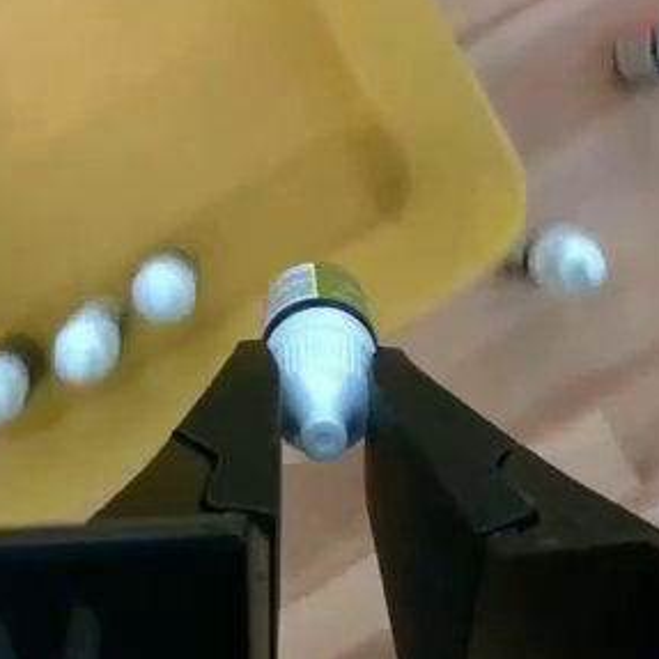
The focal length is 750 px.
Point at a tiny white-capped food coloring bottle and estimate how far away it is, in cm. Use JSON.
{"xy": [318, 368], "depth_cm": 9.6}
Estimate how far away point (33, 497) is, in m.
0.242
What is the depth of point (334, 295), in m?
0.111
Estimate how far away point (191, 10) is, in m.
0.231
